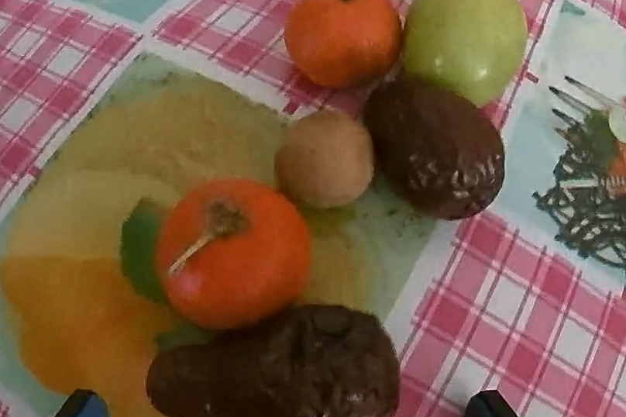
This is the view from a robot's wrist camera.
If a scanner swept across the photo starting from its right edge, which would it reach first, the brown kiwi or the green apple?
The green apple
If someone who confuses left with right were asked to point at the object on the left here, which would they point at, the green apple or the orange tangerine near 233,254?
The green apple
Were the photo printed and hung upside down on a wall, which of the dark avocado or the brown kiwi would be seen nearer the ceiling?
The dark avocado
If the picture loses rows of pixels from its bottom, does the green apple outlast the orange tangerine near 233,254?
Yes
